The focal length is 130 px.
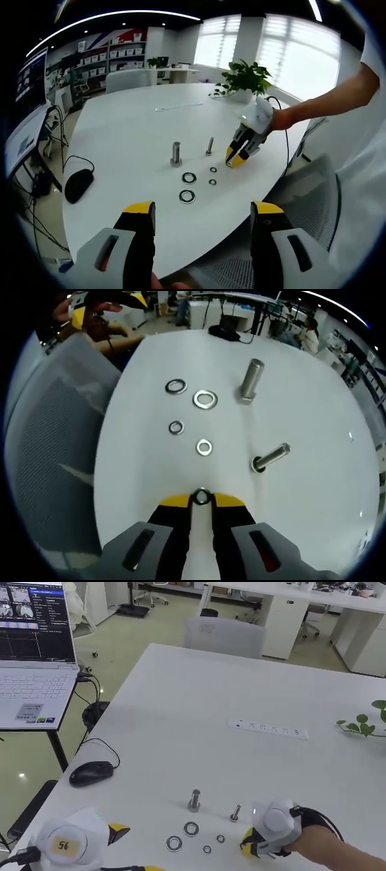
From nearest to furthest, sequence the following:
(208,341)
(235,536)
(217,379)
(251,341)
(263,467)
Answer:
1. (235,536)
2. (263,467)
3. (217,379)
4. (208,341)
5. (251,341)

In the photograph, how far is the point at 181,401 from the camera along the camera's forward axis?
17.8 cm

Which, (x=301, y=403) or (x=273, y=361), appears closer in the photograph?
(x=301, y=403)

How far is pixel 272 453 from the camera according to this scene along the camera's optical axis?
9.8 cm

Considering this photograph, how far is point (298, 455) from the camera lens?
0.140 metres

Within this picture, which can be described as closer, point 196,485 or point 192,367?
point 196,485

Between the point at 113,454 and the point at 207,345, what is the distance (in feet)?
1.034

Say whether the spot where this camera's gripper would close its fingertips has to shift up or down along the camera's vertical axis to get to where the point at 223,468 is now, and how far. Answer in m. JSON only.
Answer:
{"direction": "up", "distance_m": 0.028}

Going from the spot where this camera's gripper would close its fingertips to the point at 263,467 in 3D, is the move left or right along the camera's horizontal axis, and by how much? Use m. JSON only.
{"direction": "right", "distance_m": 0.070}

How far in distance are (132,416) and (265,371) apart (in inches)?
10.70

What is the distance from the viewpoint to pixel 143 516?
0.111m

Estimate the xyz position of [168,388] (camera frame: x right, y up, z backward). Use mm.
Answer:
(-46, 80, -189)

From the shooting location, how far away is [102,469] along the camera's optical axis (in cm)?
13.2

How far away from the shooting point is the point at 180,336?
304mm

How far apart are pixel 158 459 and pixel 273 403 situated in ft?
0.632

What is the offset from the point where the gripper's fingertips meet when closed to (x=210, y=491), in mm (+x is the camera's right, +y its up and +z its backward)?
(9, 6, 0)

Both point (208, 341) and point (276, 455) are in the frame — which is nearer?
point (276, 455)

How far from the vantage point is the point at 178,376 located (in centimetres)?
20.4

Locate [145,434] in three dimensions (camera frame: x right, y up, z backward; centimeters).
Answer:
(-6.7, 0.5, -15.5)

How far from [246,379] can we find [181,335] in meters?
0.323

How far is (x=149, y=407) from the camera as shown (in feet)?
0.570

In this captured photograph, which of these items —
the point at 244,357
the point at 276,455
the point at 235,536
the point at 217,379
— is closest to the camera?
the point at 235,536

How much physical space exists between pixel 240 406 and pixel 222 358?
140 mm

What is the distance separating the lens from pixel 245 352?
258mm

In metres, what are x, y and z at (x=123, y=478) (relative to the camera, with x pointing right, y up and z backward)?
(-0.088, -0.049, -0.129)

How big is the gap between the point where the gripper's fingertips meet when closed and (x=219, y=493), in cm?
3.1

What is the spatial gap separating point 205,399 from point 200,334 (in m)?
0.314
